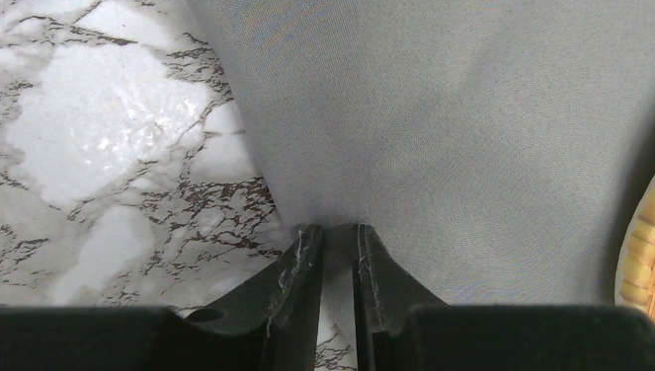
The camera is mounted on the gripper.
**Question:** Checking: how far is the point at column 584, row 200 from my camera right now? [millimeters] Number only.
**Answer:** 159

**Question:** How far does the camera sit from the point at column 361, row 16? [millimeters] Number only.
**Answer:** 133

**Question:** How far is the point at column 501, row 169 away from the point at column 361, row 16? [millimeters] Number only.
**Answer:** 73

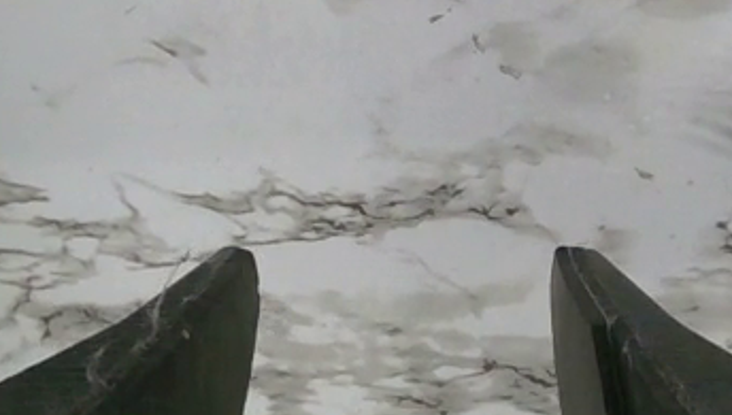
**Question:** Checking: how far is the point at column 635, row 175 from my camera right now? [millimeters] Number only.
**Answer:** 269

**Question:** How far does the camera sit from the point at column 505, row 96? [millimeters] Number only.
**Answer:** 255

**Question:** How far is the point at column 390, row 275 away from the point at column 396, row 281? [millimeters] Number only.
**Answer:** 3

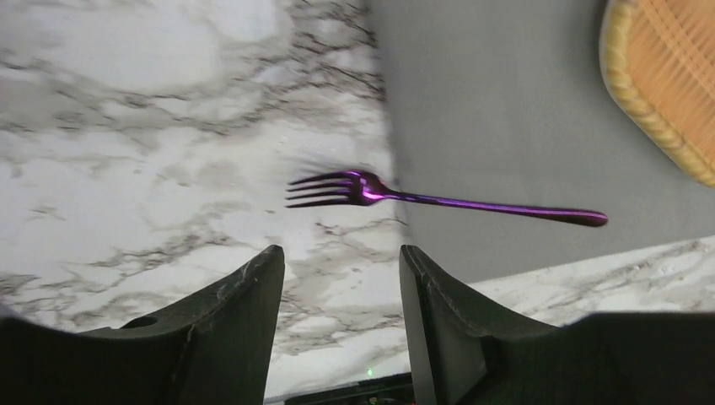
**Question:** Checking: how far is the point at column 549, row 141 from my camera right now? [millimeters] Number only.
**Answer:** 213

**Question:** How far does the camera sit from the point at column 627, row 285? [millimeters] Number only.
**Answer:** 322

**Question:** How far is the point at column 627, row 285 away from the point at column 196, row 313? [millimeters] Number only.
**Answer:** 369

